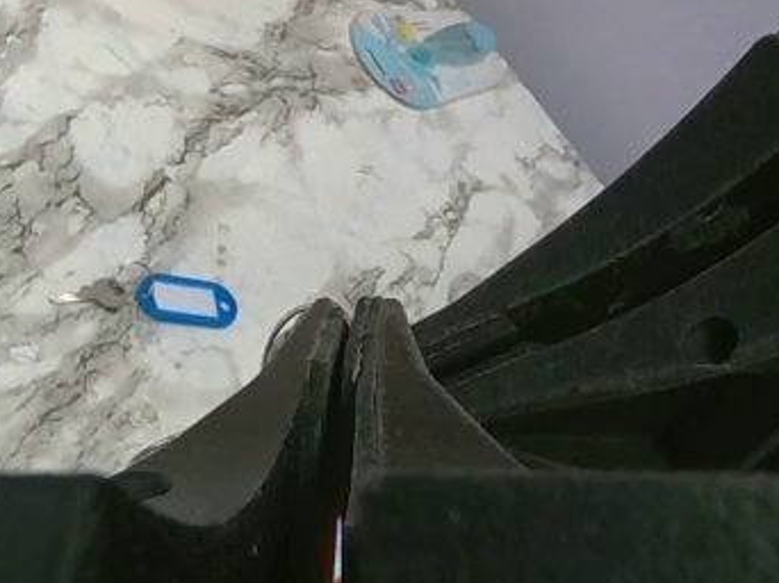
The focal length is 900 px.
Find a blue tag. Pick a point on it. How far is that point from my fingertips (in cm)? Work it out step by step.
Where the fingertips would meet: pixel (352, 319), depth ≈ 14.9 cm
Blue tag: pixel (176, 299), depth ≈ 38.5 cm
Ahead = object depth - fingertip depth = 38.5 - 14.9 = 23.6 cm
Right of the fingertips ≈ -8.7 cm
Down from the fingertips ≈ 2.1 cm
Distance = sqrt(ahead^2 + right^2 + down^2) = sqrt(23.6^2 + (-8.7)^2 + 2.1^2) = 25.2 cm
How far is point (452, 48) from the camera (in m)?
0.648
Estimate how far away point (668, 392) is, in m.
0.151
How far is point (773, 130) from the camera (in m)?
0.154
